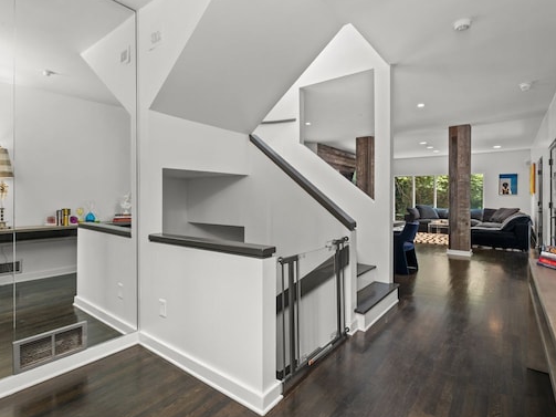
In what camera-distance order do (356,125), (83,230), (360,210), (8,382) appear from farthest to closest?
(356,125), (360,210), (83,230), (8,382)

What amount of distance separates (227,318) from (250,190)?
1937mm

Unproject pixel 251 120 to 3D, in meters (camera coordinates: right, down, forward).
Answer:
(-0.28, -0.95, 3.47)

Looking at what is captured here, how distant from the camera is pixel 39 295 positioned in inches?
93.7

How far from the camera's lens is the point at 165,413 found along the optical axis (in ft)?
6.26

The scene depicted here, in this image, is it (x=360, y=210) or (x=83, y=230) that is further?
(x=360, y=210)

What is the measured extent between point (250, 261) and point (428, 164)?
39.6ft

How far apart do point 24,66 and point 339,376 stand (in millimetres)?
3067

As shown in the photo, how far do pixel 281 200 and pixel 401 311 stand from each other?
71.3 inches

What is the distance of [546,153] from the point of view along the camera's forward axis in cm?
684

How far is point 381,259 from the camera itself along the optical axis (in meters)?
3.95

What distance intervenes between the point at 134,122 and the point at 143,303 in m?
1.56

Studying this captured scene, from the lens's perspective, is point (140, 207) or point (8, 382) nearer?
point (8, 382)

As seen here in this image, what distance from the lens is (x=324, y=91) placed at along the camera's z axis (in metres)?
5.07

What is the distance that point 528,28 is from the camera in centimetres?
313

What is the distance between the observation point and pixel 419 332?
299 centimetres

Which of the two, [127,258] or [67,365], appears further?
[127,258]

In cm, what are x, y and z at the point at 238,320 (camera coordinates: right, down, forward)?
(-25, 70, 205)

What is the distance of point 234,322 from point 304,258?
0.70 metres

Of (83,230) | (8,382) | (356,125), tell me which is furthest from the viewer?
(356,125)

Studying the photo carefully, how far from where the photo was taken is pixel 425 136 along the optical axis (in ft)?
28.0

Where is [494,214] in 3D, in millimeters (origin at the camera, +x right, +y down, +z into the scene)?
(6920, 177, 10203)

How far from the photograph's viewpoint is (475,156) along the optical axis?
11.6m
